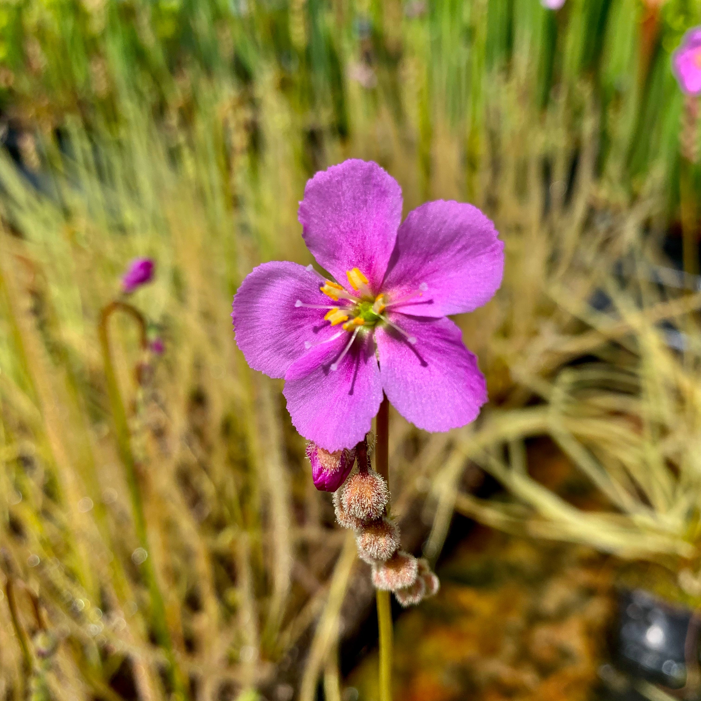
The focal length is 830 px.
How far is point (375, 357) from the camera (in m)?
0.072
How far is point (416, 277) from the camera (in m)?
0.071
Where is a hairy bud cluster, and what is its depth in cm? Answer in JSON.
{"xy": [380, 535], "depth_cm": 6.6}
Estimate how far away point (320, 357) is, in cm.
7.0
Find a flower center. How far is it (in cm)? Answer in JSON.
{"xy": [356, 308], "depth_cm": 7.4}
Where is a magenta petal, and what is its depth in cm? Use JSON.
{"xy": [351, 219], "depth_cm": 7.1}
